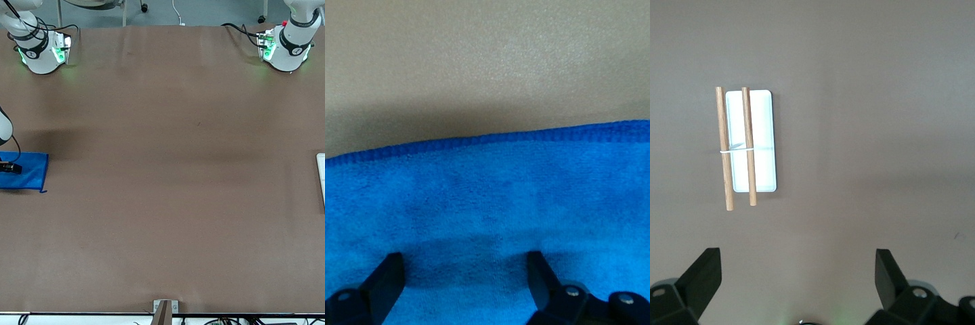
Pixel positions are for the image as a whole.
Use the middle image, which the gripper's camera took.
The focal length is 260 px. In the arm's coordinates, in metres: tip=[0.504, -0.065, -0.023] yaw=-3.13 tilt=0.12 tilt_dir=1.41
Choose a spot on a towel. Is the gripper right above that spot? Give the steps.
Towel: at (501, 204)
Where the gripper would land: (465, 258)
Gap right in the image ~ 0.022 m
Gap up in the image ~ 0.044 m
Image right, in the arm's axes = (cos(yaw), sin(yaw)) = (cos(-3.13), sin(-3.13)) = (-1.000, -0.012)
Image up, in the arm's axes = (-sin(yaw), cos(yaw)) = (0.012, -1.000)
Move = gap right * image right + gap up * image up = 0.022 * (-1.000, -0.012) + 0.044 * (0.012, -1.000) = (-0.021, -0.044) m
New position = tip + move = (0.504, -0.065) + (-0.021, -0.044) = (0.483, -0.109) m
Distance to move = sqrt((-0.021)**2 + (-0.044)**2) = 0.049 m
Lined up (within 0.02 m)? 0.049 >= 0.02, so no
